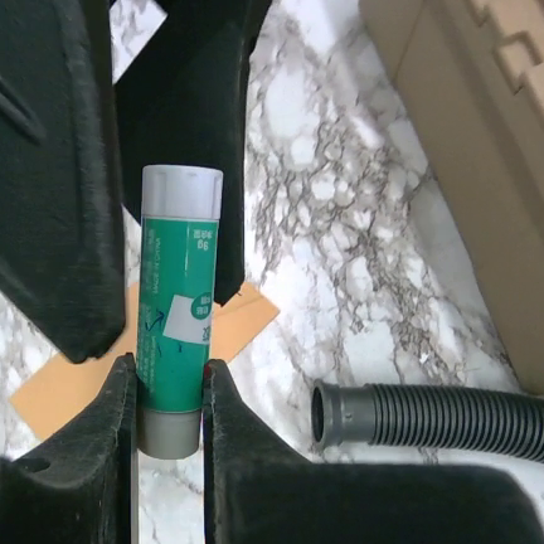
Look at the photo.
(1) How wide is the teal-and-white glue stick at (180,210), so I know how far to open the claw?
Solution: 0.018 m
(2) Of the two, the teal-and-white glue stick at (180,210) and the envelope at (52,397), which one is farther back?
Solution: The envelope
